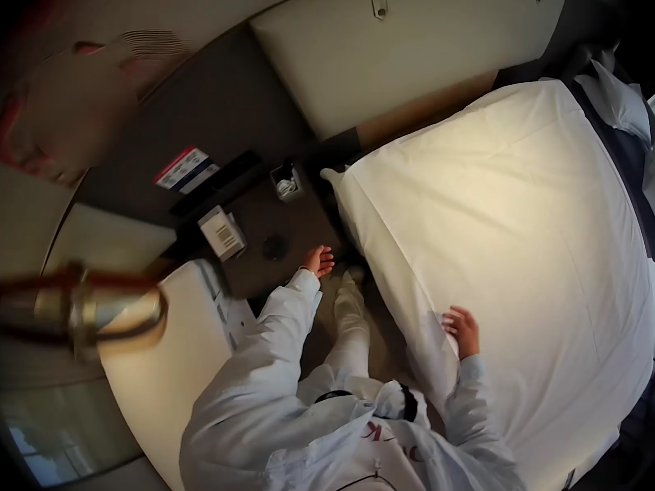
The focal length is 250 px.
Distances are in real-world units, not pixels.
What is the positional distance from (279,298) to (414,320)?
1.472ft

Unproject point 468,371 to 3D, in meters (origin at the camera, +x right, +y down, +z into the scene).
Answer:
(0.282, 0.254, 0.399)

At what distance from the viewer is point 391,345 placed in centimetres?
119.9

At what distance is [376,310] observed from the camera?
52.25 inches

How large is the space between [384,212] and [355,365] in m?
0.464

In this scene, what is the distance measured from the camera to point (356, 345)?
0.752 m

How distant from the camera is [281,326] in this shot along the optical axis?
0.433m

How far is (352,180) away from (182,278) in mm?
730

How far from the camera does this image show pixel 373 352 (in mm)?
1304

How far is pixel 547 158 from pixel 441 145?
1.463 ft

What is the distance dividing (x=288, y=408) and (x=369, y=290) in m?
1.124

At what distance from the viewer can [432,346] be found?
0.693m

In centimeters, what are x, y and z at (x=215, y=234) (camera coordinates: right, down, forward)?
(-44.6, -4.3, 92.7)

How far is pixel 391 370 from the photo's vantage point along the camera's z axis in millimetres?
1165

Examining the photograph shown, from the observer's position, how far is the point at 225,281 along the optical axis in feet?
3.379

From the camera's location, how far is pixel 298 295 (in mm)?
514

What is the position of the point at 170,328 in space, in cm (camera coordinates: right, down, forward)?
(-60.7, 32.4, 79.7)

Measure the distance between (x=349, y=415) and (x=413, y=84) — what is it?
0.898 meters
